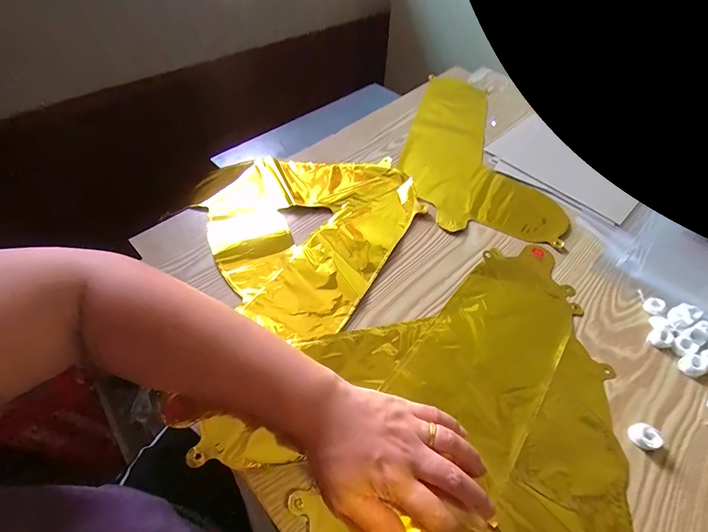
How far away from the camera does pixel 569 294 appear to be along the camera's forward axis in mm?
398

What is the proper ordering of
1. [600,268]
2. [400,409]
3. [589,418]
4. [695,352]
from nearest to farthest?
[400,409]
[589,418]
[695,352]
[600,268]

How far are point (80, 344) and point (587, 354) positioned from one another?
0.45 meters

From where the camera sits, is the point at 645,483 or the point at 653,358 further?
the point at 653,358

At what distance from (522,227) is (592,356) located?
0.607ft

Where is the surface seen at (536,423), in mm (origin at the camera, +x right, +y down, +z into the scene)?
(166, 143, 306)

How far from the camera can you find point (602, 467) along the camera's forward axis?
0.945ft

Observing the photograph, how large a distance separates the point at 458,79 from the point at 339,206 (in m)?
0.48

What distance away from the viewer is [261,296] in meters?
0.37

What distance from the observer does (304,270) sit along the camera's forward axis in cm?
39.6

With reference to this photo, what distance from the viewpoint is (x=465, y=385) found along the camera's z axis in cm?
32.5

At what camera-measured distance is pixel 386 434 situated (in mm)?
260

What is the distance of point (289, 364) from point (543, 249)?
1.185 ft

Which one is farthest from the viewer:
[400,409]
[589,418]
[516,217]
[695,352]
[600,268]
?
[516,217]

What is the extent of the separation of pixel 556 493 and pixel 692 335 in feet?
0.80

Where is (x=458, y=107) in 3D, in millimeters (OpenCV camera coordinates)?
(207, -313, 664)

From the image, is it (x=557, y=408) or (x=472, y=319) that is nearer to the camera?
(x=557, y=408)

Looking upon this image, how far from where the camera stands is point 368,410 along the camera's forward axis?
0.887 feet

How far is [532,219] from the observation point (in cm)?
47.0

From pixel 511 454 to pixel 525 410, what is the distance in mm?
43

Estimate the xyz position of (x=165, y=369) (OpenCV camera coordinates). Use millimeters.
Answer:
(-147, 80, 262)

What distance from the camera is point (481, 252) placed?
0.43 meters
